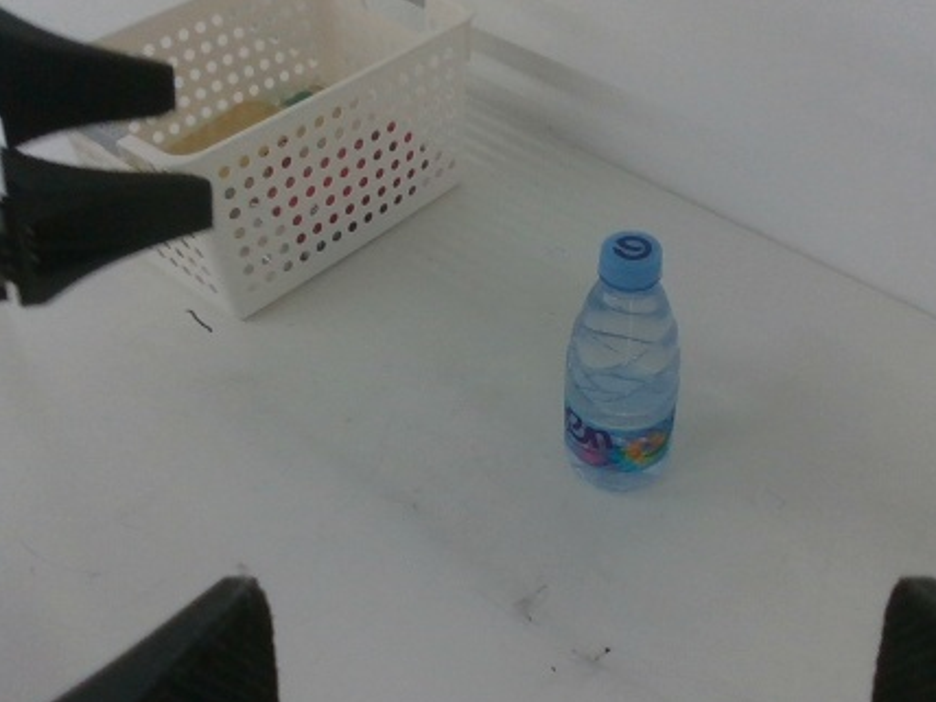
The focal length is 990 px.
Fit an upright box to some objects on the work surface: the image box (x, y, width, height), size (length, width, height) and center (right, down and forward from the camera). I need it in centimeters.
- clear plastic water bottle: [564, 232, 116, 258], [5.7, 3.1, 17.3], [8.4, 1.7, 53.8] cm

